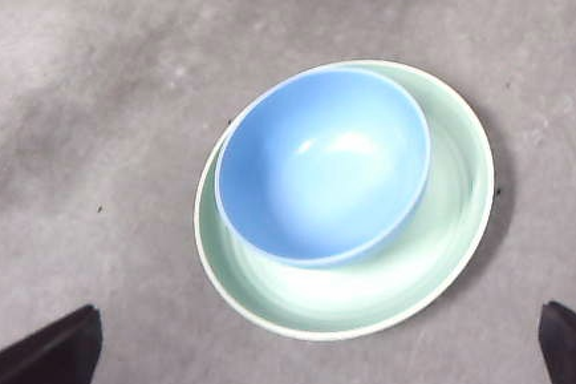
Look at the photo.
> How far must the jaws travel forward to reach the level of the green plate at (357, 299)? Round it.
21 centimeters
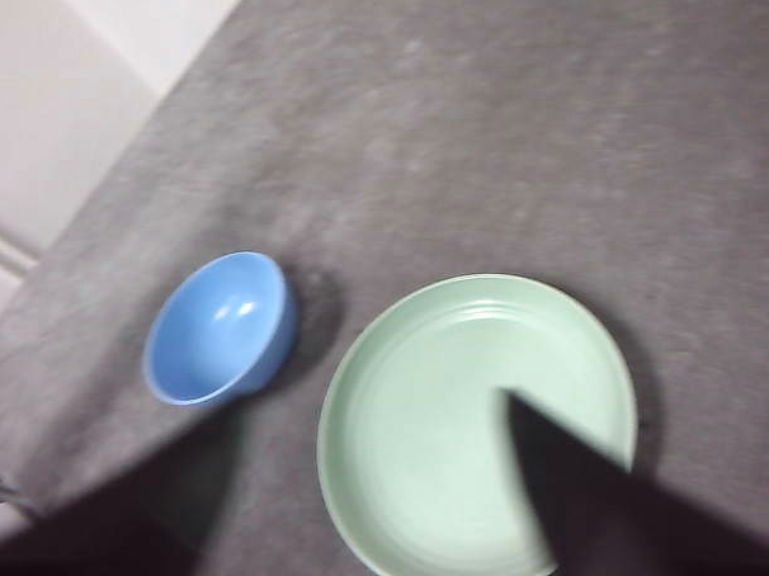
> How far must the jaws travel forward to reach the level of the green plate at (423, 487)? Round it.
18 centimeters
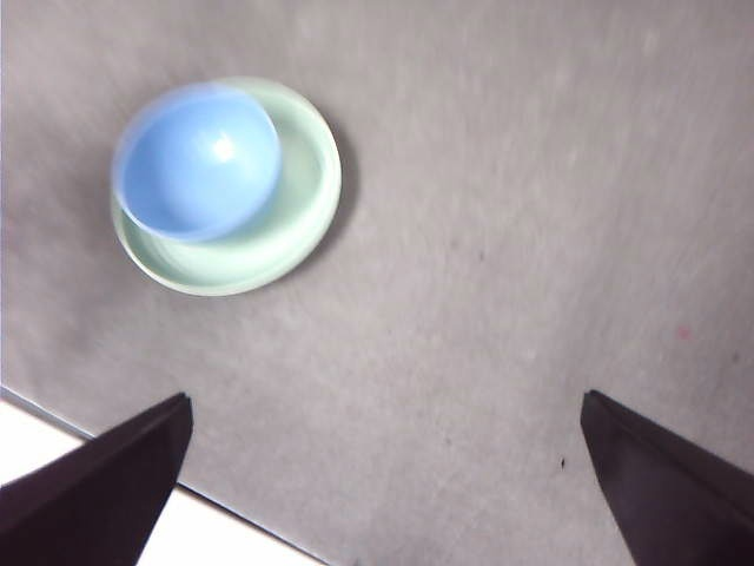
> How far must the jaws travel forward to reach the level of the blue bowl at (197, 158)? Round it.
38 centimeters
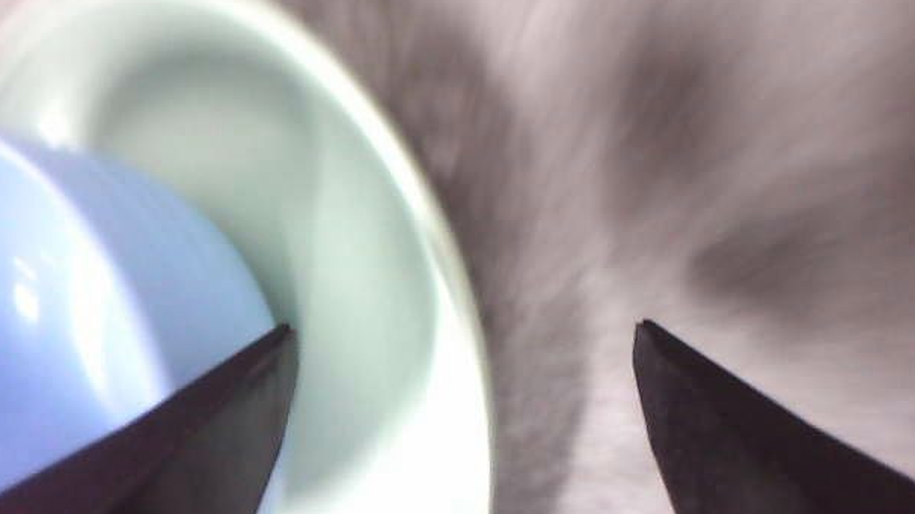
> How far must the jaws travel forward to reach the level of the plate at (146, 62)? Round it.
7 centimeters
